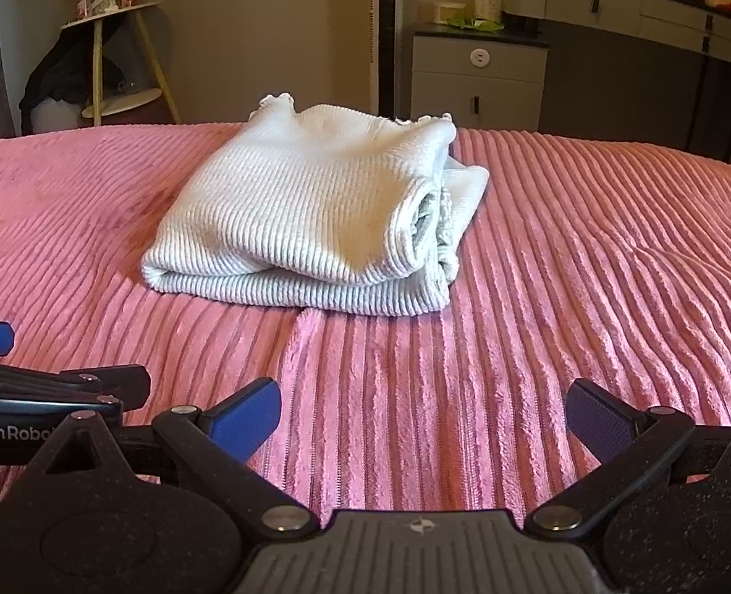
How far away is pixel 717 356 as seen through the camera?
0.21 metres

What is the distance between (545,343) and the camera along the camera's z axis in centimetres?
25.3

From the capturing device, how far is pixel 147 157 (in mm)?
487

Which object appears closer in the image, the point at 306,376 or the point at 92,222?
the point at 306,376

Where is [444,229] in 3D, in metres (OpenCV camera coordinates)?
(0.052, -0.045, 0.299)

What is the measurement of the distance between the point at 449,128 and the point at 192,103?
1.95m

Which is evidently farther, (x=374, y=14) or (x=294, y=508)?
(x=374, y=14)

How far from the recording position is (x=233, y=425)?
0.11m

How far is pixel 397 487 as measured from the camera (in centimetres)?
19.5

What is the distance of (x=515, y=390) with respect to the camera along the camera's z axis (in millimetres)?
227

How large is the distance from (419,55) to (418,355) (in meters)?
1.23

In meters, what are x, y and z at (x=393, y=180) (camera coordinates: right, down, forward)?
(0.017, -0.073, 0.284)

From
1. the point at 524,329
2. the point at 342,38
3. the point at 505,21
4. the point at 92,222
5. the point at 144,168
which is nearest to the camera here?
the point at 524,329

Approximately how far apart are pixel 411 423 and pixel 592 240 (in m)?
0.21

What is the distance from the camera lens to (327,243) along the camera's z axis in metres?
0.27

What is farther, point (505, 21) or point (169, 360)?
point (505, 21)

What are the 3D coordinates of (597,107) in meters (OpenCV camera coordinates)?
(0.885, -0.738, 1.519)

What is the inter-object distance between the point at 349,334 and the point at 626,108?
1.76 metres

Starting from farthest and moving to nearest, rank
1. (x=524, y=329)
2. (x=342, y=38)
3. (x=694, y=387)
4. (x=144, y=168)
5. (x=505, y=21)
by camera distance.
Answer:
(x=342, y=38) → (x=505, y=21) → (x=144, y=168) → (x=524, y=329) → (x=694, y=387)

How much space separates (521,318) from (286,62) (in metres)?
1.84

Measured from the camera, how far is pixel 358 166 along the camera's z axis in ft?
1.05

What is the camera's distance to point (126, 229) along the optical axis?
0.36 meters

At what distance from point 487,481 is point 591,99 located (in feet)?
5.76
